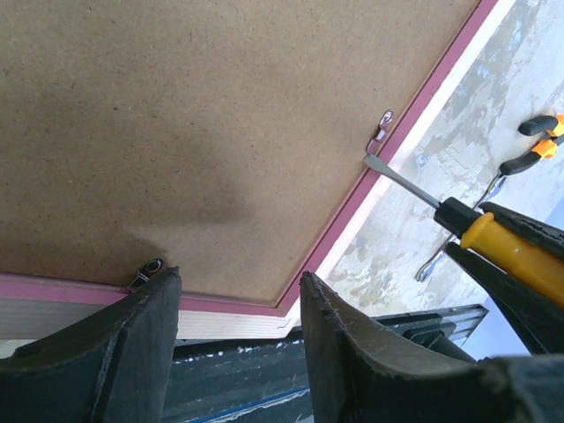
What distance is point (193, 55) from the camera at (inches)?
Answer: 4.3 inches
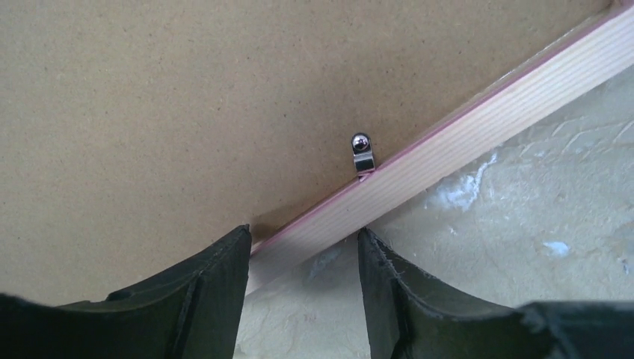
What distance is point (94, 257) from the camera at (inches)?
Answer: 7.2 inches
